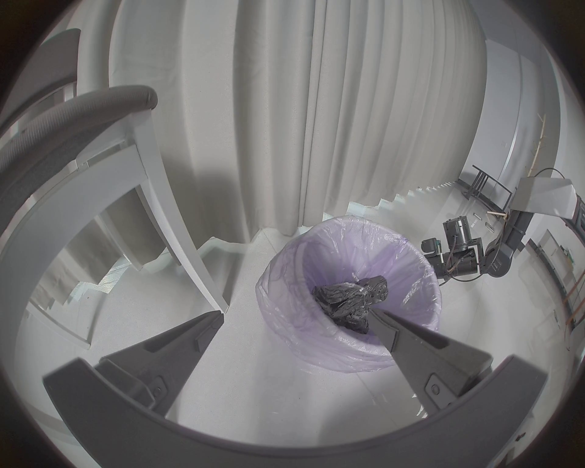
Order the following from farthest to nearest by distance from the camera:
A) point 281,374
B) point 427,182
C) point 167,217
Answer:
point 427,182, point 281,374, point 167,217

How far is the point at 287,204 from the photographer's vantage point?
0.490 meters

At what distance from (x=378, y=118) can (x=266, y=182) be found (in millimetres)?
505

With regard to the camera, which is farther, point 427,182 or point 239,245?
point 427,182

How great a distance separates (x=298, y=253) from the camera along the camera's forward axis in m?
0.218

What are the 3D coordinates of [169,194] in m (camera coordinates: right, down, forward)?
(-0.149, -0.048, 0.162)

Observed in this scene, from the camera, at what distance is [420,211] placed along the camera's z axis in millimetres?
854

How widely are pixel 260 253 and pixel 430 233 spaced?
882 mm

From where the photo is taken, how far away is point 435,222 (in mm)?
778

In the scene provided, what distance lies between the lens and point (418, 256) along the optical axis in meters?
0.229

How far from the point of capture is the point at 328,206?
65.3 cm

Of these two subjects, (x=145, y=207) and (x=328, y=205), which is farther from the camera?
(x=328, y=205)

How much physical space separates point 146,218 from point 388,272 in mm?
605

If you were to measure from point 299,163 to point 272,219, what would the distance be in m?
0.232

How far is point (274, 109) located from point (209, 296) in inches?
18.32

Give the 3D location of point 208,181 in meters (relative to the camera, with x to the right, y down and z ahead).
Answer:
(-0.222, -0.143, 0.388)

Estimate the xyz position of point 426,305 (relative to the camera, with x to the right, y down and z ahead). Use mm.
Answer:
(199, 105, 175)

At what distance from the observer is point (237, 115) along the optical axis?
0.283m

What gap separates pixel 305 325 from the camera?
0.545 ft

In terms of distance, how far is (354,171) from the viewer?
0.552m

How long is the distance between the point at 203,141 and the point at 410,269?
519 mm

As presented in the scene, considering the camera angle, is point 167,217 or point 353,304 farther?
point 353,304

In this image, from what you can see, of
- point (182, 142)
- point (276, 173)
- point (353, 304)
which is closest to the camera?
point (353, 304)
